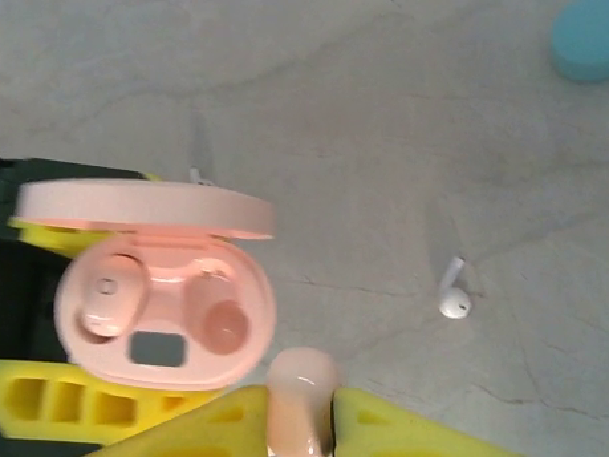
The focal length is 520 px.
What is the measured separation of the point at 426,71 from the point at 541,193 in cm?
10.2

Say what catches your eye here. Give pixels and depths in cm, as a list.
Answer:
- white earbud (454, 294): 27.0 cm

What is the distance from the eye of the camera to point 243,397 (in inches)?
3.33

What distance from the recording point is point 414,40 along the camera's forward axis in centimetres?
32.5

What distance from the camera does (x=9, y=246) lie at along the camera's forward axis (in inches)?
6.59

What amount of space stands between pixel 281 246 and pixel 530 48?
18.4 cm

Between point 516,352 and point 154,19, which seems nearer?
point 516,352

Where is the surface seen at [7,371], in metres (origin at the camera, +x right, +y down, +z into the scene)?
(-0.078, 0.038, 0.135)

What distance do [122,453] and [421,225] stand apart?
247 mm

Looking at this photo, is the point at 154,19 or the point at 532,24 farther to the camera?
the point at 154,19

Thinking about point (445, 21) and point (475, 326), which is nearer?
point (475, 326)

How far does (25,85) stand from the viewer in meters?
0.475

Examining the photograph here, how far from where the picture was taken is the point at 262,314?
0.434 feet

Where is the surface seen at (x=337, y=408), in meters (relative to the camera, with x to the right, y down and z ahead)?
(0.005, 0.028, 0.082)

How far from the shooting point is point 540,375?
25.4cm

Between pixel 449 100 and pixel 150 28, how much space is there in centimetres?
26.0

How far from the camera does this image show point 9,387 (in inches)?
5.31

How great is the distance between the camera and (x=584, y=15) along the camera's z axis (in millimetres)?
263
